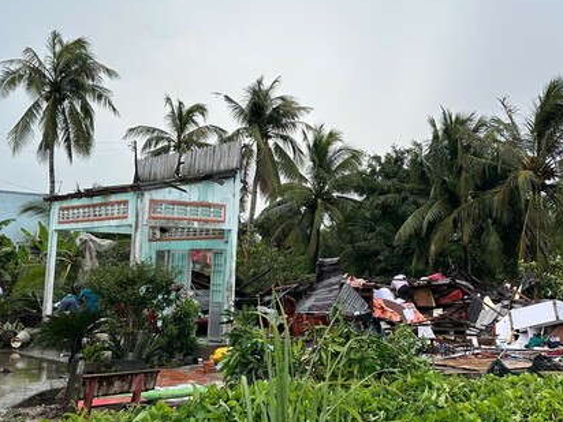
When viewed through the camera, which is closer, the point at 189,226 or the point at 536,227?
the point at 189,226

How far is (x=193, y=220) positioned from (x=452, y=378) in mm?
10096

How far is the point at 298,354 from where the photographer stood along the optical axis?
4.22 meters

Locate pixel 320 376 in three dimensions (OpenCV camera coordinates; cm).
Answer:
(27, 113, 473)

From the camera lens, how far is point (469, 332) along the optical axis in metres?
15.6

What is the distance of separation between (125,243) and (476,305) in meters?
10.6

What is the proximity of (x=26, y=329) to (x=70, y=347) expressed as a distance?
6142 mm

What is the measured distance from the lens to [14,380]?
1075cm

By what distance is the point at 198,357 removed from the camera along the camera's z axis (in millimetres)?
12633

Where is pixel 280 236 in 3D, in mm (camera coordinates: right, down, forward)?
(-9, 1089, 29176)

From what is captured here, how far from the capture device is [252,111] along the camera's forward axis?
1146 inches

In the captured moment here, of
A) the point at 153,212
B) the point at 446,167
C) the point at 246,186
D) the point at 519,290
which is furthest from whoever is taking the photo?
the point at 246,186

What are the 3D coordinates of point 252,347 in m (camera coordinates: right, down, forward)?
(-0.20, 0.96, 4.89)

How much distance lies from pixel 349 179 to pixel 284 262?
5.48 meters

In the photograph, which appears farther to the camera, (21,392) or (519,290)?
(519,290)

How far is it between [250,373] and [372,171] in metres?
21.6

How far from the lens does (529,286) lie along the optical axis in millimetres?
18601

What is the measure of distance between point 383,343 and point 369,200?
68.9 ft

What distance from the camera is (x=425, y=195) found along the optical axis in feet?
81.1

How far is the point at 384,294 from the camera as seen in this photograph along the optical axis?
55.7ft

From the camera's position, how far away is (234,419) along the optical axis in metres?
2.91

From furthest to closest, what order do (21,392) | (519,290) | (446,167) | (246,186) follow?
(246,186) > (446,167) > (519,290) > (21,392)

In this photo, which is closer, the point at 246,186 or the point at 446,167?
the point at 446,167
